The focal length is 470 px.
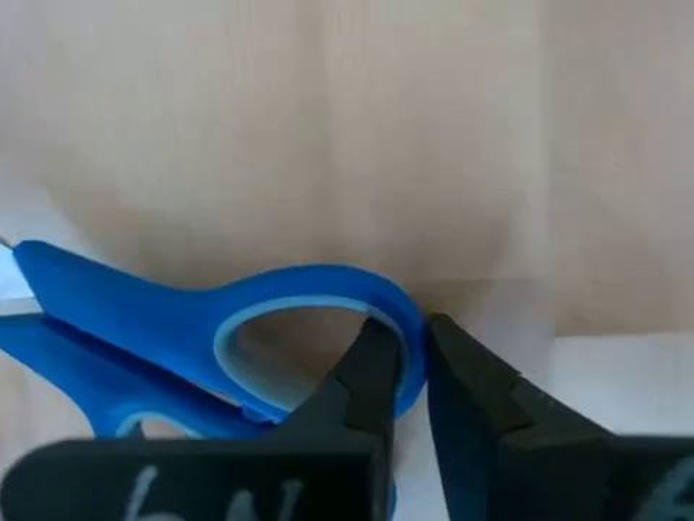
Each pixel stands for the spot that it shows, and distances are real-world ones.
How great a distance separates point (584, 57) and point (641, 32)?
0.039ft

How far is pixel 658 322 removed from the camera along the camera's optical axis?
0.106 meters

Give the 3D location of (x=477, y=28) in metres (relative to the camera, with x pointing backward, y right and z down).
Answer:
(-0.103, 0.029, -0.052)

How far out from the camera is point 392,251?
11.7cm

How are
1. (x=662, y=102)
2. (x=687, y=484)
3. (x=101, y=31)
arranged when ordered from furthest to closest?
(x=101, y=31) → (x=662, y=102) → (x=687, y=484)

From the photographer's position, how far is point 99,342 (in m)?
0.113

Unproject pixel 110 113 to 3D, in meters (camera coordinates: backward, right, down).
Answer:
(-0.125, -0.062, -0.039)

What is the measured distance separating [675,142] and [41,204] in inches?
6.38

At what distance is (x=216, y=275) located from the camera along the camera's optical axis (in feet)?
0.419

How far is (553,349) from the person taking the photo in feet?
0.369

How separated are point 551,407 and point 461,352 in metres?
0.022

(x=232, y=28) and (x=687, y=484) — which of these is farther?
(x=232, y=28)

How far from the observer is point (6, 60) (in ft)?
0.419

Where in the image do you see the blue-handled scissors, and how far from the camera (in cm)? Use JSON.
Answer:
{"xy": [168, 340], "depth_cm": 10.3}

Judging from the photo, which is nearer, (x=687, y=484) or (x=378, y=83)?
(x=687, y=484)

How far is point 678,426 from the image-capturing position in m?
0.110

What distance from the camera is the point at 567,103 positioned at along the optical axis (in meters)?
0.101

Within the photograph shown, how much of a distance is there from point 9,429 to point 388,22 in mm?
166
